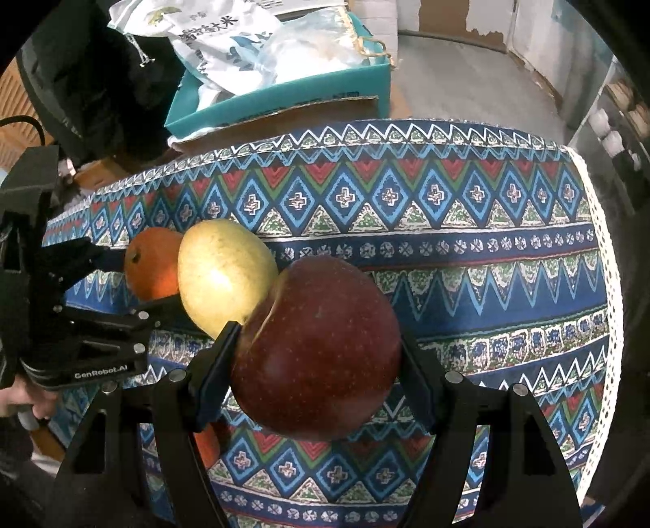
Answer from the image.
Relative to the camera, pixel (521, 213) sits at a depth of 5.9 inches.
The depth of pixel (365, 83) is 11.0 inches.
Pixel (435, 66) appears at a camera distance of 29.2 inches.
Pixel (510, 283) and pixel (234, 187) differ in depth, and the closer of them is pixel (510, 283).
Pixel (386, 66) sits 9.8 inches from the camera.
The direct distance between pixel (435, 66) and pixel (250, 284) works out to 47.0 inches.
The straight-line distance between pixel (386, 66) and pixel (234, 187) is 10.4 inches.
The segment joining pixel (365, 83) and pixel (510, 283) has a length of 12.0 inches.
